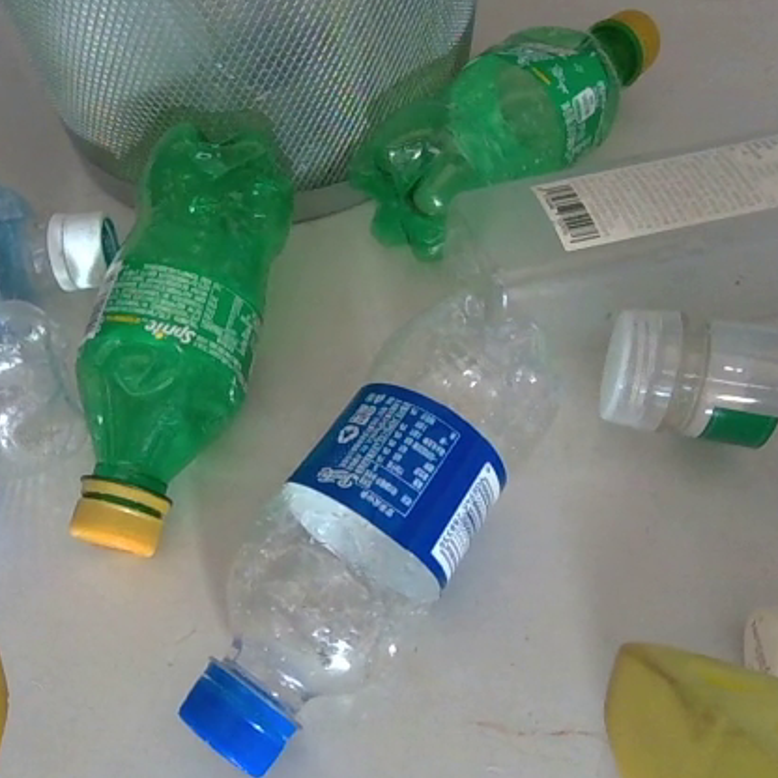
Sweeping a vertical line from the image's left edge toward its right, would it reach the green bottle at (180, 322) before the blue-capped bottle at (358, 537)?
=> yes
Which sits closer to the frame's left border: the blue-capped bottle at (358, 537) or the green bottle at (180, 322)?
=> the green bottle
If you slide a card upward over the picture from the bottom, which of the blue-capped bottle at (358, 537) or the green bottle at (180, 322) disappears later?
=> the green bottle
